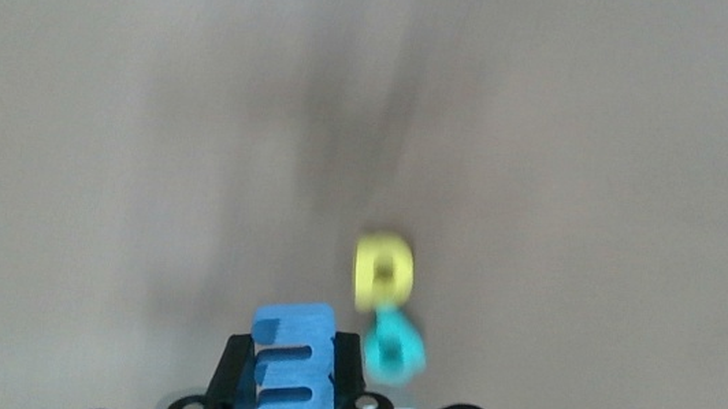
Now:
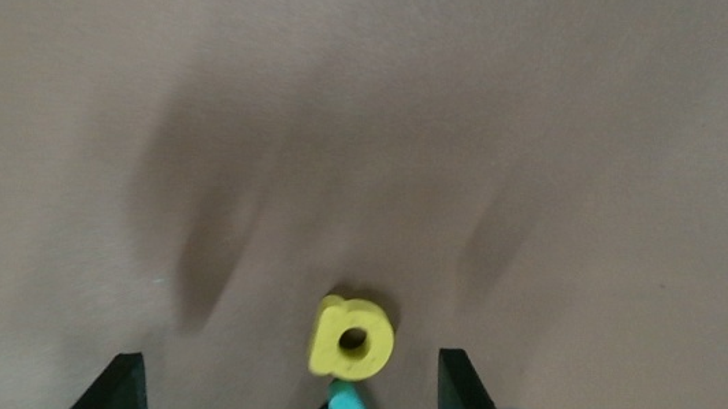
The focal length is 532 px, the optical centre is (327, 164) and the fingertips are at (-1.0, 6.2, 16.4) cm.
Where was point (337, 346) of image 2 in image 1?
[373, 278]
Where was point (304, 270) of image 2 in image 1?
[338, 218]
